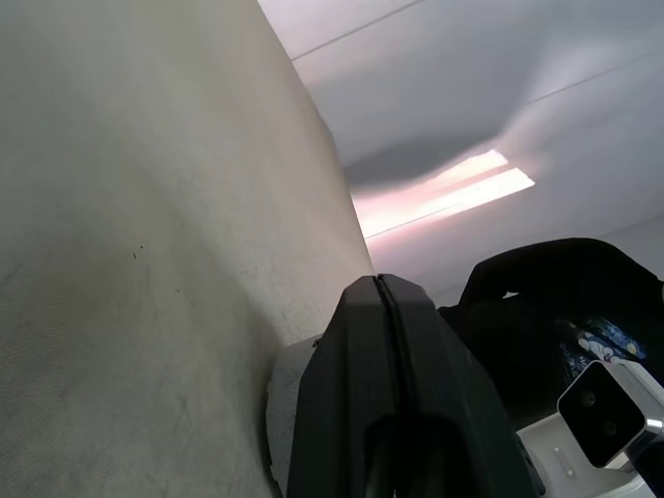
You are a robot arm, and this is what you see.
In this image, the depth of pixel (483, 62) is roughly 84.9 centimetres.
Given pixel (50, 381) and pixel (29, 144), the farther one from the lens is pixel (29, 144).
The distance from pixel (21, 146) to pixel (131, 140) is 5.6 centimetres.
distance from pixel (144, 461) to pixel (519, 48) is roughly 97.3 centimetres
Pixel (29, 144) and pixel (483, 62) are 91.3 centimetres apart.
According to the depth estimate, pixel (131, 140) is 16.6 centimetres from the camera.
